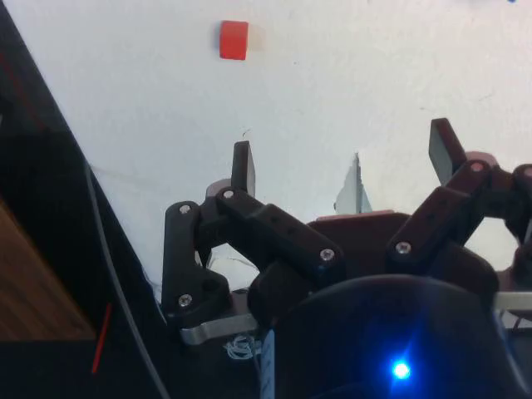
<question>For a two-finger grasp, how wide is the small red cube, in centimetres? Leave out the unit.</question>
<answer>3.1</answer>
